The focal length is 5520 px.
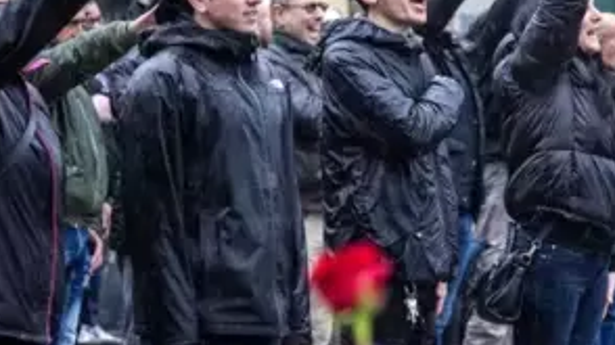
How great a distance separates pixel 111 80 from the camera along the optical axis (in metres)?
22.9

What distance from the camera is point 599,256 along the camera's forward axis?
18285 millimetres

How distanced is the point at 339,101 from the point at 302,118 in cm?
307

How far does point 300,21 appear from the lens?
21782mm

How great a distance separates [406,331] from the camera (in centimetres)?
1805

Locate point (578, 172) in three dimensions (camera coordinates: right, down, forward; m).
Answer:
(0.89, 0.00, 18.13)

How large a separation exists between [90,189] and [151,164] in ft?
16.7

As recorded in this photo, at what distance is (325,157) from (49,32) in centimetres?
488

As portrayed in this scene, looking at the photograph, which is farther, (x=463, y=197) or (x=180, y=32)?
(x=463, y=197)

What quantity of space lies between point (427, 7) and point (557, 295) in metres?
3.15

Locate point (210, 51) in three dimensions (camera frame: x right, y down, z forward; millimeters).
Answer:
(-279, -348, 15851)

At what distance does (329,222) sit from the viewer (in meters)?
18.2

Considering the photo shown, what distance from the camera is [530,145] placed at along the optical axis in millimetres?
18254

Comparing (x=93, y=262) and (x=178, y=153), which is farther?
(x=93, y=262)

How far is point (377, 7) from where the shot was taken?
60.4 feet

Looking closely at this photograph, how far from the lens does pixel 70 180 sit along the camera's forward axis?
809 inches

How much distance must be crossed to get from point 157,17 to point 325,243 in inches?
98.9

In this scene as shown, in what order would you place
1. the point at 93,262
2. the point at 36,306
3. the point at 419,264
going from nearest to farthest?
the point at 36,306 < the point at 419,264 < the point at 93,262

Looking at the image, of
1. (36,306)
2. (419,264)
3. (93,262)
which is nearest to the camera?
(36,306)

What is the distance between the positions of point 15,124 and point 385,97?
3599 millimetres

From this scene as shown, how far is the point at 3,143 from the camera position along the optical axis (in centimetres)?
1417

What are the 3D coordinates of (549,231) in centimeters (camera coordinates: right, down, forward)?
(79, 19, 1807)

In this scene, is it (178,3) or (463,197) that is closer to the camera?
(178,3)
